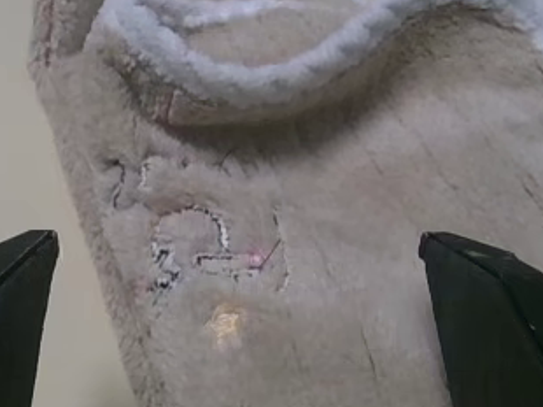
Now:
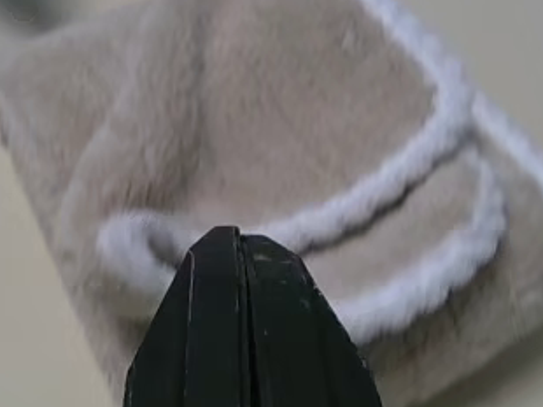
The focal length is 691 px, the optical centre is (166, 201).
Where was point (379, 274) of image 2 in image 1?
out of view
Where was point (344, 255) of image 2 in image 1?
out of view
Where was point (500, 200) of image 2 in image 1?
out of view
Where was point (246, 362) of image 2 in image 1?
on the gripper
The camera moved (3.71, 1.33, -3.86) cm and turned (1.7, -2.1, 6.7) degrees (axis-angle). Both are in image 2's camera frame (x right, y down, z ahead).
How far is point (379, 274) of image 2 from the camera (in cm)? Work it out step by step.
Same point in image 1: out of view, so can't triangulate
Depth ≈ 15.1 cm
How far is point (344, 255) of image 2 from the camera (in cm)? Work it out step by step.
Same point in image 1: out of view, so can't triangulate
Depth ≈ 15.8 cm
